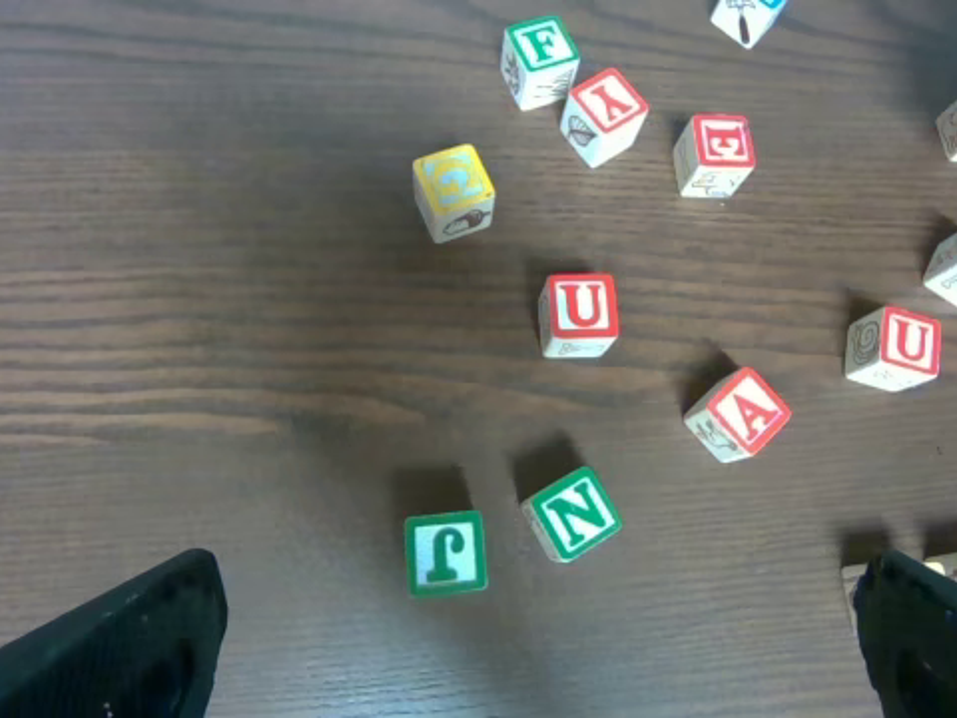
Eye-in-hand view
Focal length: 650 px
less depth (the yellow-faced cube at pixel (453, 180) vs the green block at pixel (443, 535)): The green block.
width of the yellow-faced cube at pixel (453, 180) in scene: 35 mm.
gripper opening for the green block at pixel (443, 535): 29 mm.
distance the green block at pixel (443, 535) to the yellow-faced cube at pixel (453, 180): 156 mm.
